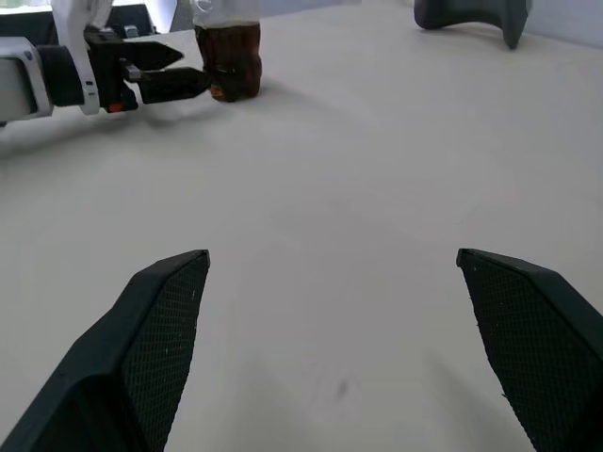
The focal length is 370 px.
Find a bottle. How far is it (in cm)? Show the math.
Location: (227, 24)
Edges: (200, 51), (259, 47)
Size in the image = √((259 - 200)² + (51 - 47)²) = 59 px
Physical size ≈ 5.8 cm
Distance = focal length · physical size / size in the image = 370 · 5.8 / 59 = 36.4 cm
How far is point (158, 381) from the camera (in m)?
0.07
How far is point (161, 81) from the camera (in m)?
0.34
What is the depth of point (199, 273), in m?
0.10
